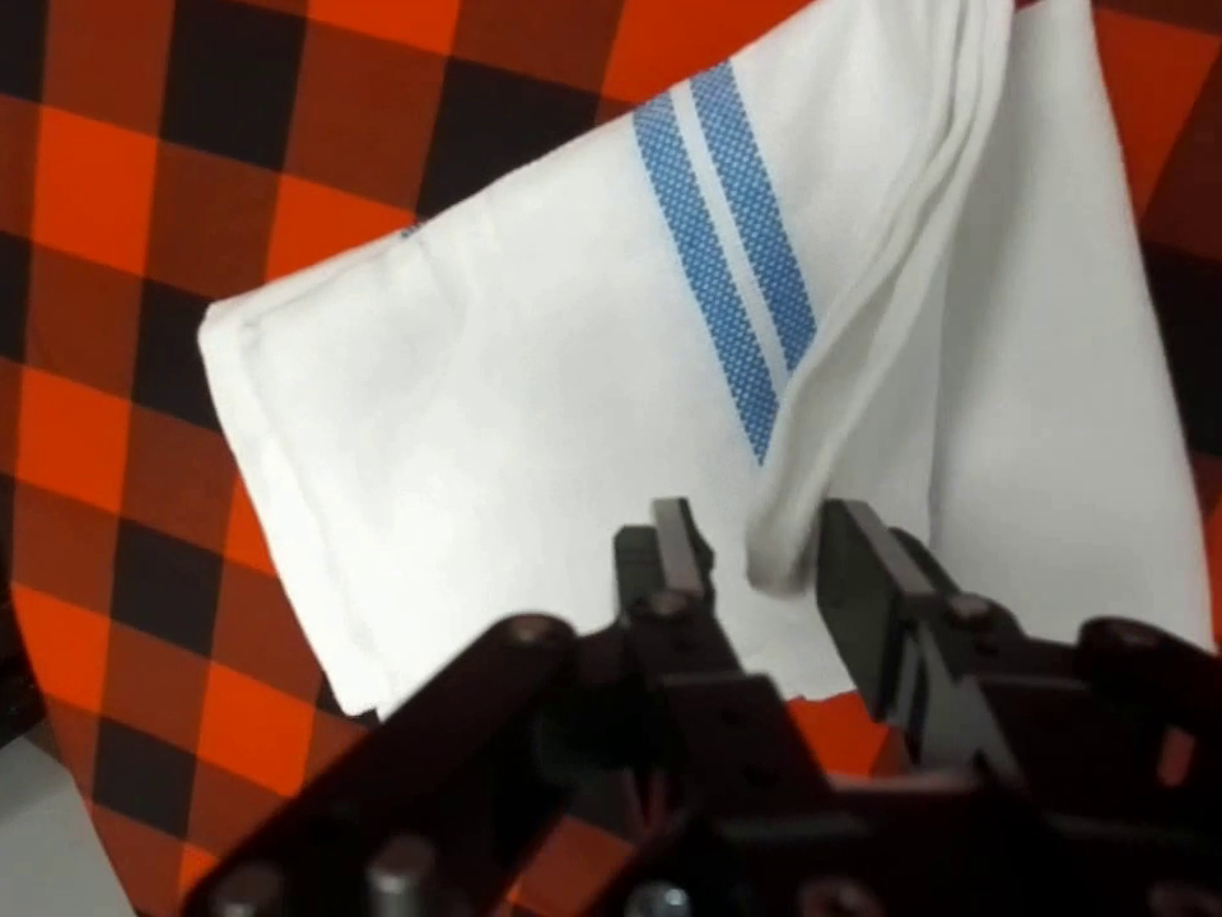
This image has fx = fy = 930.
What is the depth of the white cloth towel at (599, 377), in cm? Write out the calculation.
Actual size ≈ 23.0 cm
Edge pixels: (223, 429), (1146, 304)
Apparent size = √((1146 - 223)² + (429 - 304)²) = 931 px
Depth = focal length · actual size / apparent size = 930 · 23.0 / 931 = 23.0 cm
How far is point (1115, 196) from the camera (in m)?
0.18
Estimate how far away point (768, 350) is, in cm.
21.7
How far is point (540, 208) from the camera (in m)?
0.22
